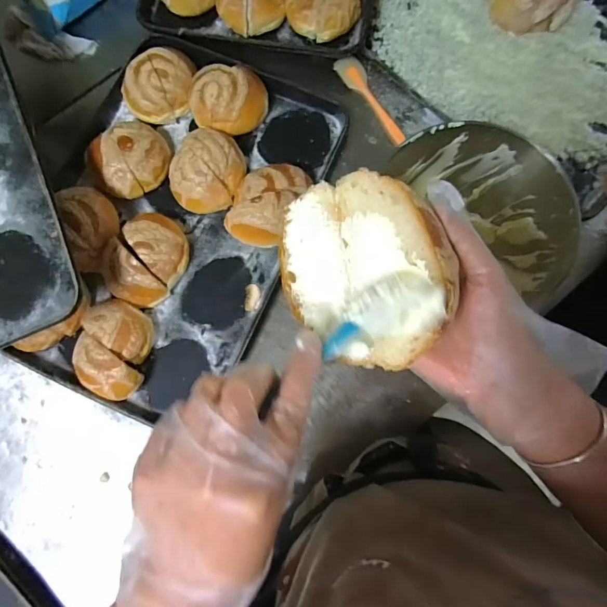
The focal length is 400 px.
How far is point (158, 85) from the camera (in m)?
0.650
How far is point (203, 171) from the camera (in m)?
0.621
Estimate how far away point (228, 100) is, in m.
0.642
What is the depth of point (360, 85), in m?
0.692
